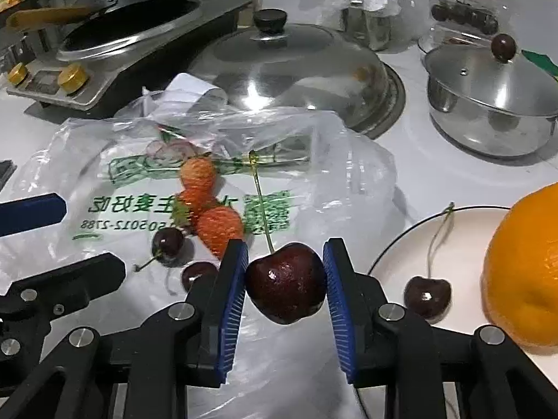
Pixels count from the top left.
Q: Is the measured width of the dark red cherry located at (286, 283) above 40 millimetres?
A: No.
Q: In the picture, is the dark red cherry located at (286, 283) further left or further right than the white plate located at (470, 239)?
A: Left.
Q: To bring the stemmed cherry located at (426, 294) to the dark red cherry located at (286, 283), should the robot move it toward the left or the right side of the image?
A: Left.
Q: Is the white plate located at (470, 239) closer to the camera or farther from it than the dark red cherry located at (286, 283)?
A: Farther.
